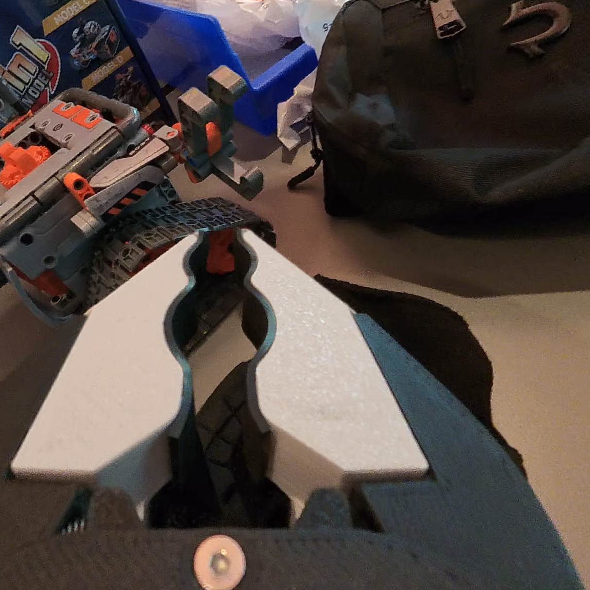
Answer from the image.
At what distance from the camera does pixel (332,338) appear? Measure in cm. Round it.

Around 9 centimetres

What's the distance to pixel (135,116) from the camera position? Measure in cm. Round it.

Around 18 centimetres

How far is pixel (469,464) from where the picture was taken? Measure in cm. Round it.

Around 7 centimetres

Who's farther from the camera here, pixel (514,239) or pixel (308,413)?

Pixel (514,239)

Find the real distance, not the image one, between pixel (514,239) and pixel (308,413). Measure in cm. Round it.

Around 20 centimetres

In terms of distance from the camera, does pixel (314,94) exceed pixel (322,488)? (yes/no)

Yes

